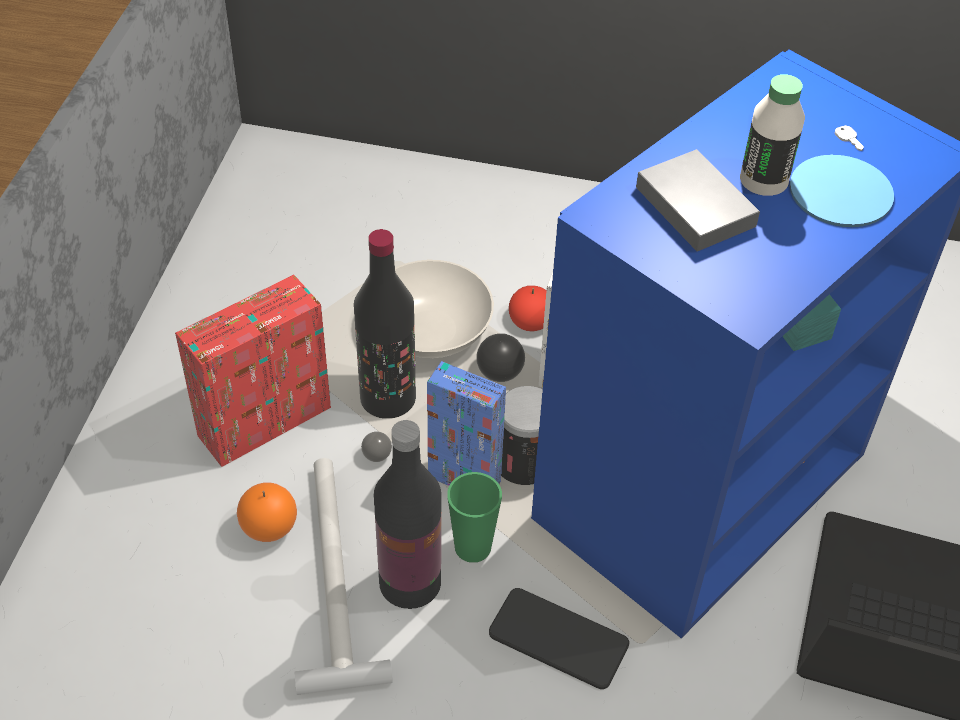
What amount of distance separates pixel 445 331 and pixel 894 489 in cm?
64.4

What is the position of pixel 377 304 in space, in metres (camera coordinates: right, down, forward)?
(-0.126, -0.068, 1.704)

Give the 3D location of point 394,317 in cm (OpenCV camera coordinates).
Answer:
(-10.6, -5.3, 171.5)

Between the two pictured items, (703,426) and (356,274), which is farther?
(356,274)

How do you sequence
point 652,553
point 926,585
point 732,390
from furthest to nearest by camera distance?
point 926,585, point 652,553, point 732,390

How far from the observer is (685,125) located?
1456 mm

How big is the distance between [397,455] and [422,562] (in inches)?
7.05

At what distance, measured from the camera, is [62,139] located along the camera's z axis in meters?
1.625

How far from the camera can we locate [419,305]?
1.986 metres

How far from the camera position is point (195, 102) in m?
2.028

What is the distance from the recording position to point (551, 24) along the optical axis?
197.5 centimetres

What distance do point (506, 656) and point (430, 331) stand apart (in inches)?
20.40

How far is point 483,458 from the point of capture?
67.16 inches

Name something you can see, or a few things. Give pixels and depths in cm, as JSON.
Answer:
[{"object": "box", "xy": [464, 424], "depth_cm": 167.4}, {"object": "phone", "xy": [559, 638], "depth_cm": 163.8}]

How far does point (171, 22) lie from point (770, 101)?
0.922 meters

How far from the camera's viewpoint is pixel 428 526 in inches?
61.02

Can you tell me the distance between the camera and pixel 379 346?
5.729ft

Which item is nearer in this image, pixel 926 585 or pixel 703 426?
pixel 703 426
